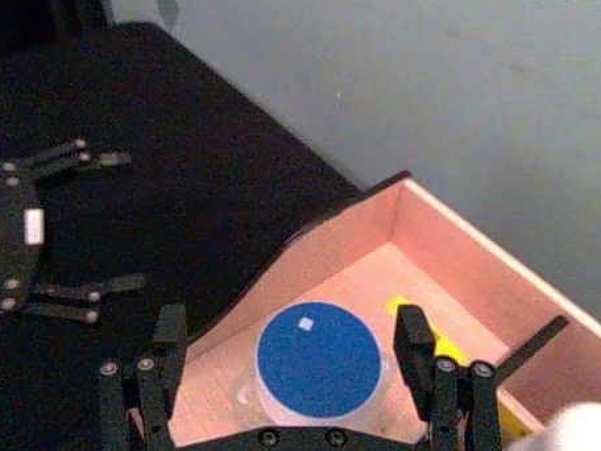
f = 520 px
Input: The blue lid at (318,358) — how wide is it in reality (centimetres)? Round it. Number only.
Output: 5
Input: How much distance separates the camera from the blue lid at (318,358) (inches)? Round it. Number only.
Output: 8
